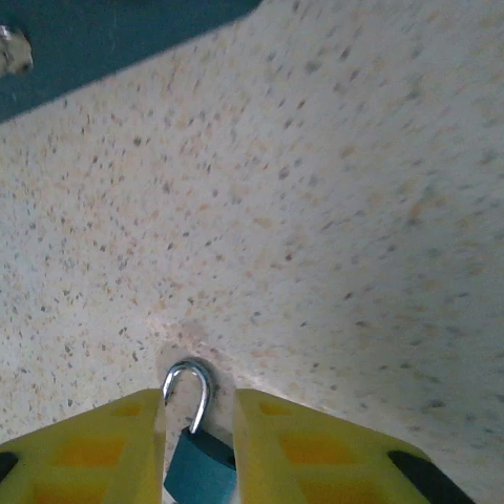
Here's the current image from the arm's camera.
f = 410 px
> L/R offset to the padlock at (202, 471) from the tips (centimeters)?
right: 0.2 centimeters
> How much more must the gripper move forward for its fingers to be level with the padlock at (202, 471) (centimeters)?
roughly 2.7 centimeters
